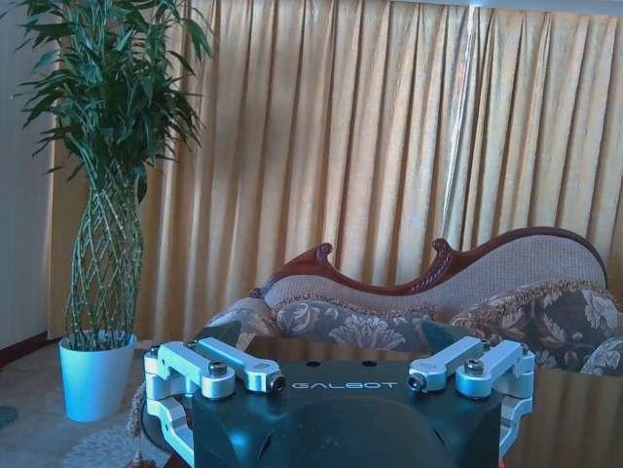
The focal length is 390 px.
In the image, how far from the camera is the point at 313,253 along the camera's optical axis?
187.3cm

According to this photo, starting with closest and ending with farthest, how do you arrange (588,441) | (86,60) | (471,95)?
1. (588,441)
2. (86,60)
3. (471,95)

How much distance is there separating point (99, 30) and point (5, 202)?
3.804ft

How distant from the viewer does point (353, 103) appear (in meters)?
2.354

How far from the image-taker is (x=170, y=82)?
1.845 m

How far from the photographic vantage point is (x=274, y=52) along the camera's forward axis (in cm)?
235.7

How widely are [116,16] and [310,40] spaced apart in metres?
1.099

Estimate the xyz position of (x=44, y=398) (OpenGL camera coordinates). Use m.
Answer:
(-1.343, -0.796, -1.902)

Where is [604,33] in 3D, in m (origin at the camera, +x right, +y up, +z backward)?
(1.750, 1.229, -2.278)

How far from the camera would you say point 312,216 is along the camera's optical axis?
2412mm

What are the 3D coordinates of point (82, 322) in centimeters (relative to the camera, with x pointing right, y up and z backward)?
(-109.6, -39.5, -180.9)

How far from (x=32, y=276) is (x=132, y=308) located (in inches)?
40.40

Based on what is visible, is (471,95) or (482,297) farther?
(471,95)

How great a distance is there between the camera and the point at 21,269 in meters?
2.292

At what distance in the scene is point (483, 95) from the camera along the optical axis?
2326 millimetres

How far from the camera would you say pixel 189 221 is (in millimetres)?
2447

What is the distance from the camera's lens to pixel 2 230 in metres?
2.129

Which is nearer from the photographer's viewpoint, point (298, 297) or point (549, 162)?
point (298, 297)

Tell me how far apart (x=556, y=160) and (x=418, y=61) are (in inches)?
41.16

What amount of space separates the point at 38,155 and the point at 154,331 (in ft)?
4.128

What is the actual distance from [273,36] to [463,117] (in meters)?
1.271

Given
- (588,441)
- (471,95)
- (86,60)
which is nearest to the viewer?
(588,441)
